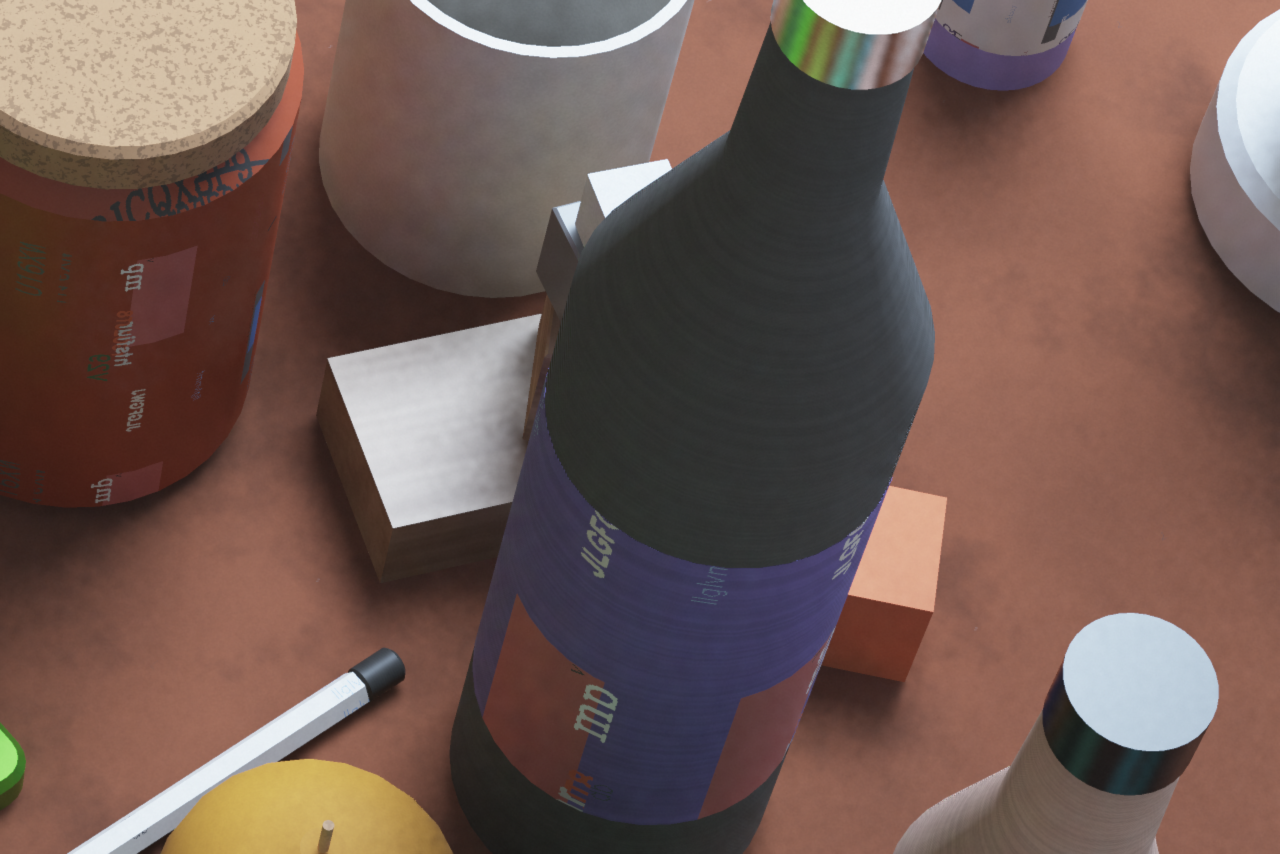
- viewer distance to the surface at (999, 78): 51.7 inches
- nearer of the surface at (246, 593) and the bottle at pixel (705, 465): the bottle at pixel (705, 465)
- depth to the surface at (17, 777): 45.1 inches
